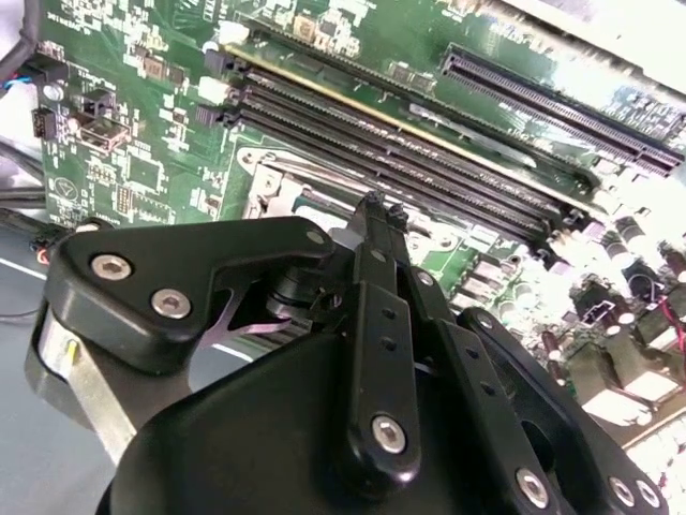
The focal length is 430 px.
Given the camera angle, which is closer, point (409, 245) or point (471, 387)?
point (471, 387)

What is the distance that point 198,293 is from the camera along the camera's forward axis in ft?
0.25

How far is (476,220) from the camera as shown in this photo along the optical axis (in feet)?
0.58

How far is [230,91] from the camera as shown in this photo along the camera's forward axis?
0.502 ft

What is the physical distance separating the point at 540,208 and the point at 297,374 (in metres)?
0.14

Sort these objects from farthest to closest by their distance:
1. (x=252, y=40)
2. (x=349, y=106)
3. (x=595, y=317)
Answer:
(x=595, y=317) → (x=349, y=106) → (x=252, y=40)

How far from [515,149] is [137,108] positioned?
0.503 ft

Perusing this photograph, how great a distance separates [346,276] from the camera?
0.11 meters

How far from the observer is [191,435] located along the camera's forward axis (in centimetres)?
5.6

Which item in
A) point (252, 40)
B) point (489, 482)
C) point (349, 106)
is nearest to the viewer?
point (489, 482)

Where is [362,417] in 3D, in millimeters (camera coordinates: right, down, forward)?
(3, 24, 63)

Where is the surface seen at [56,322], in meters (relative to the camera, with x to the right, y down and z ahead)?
(-0.048, 0.011, 0.071)

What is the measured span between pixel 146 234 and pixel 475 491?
0.07 metres

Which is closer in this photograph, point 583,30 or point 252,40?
point 583,30

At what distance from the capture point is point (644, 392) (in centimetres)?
18.4

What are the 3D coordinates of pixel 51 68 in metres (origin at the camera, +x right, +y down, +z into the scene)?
(-0.117, -0.076, 0.170)

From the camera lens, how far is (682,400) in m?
0.18

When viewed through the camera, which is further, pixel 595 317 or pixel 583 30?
pixel 595 317

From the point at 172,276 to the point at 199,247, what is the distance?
0.01 meters

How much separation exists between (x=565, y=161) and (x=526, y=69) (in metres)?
0.04

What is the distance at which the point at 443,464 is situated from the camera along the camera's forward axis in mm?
71

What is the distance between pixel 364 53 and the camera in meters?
0.15
